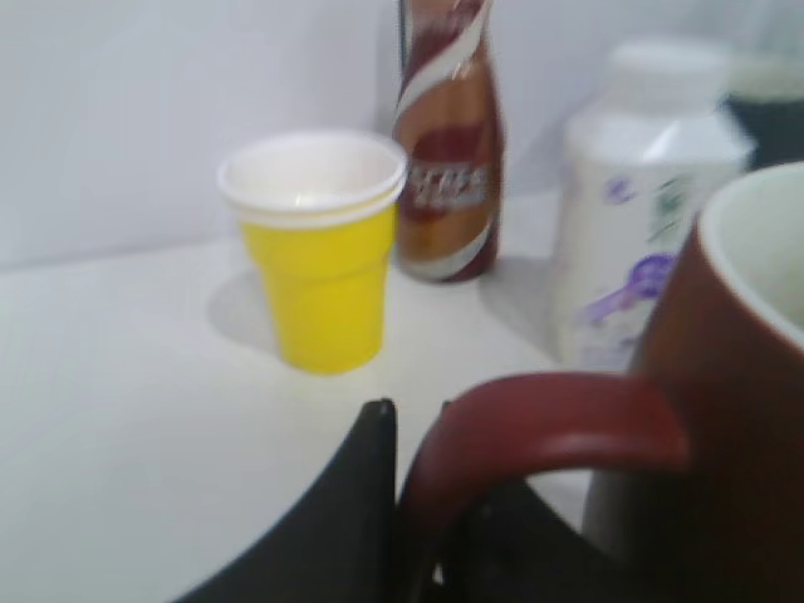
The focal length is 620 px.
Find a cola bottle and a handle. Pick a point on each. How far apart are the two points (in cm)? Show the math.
Cola bottle: at (447, 128), depth ≈ 27.7 cm
Handle: at (520, 426), depth ≈ 7.1 cm
Offset across the image ≈ 8.5 cm
Depth offset = 27.7 - 7.1 = 20.6 cm
Straight-line distance = √(offset across the image² + depth offset²) = √(8.5² + 20.6²) = 22.3 cm
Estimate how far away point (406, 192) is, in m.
0.29
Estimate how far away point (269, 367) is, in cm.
26.6
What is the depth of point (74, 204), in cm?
33.5
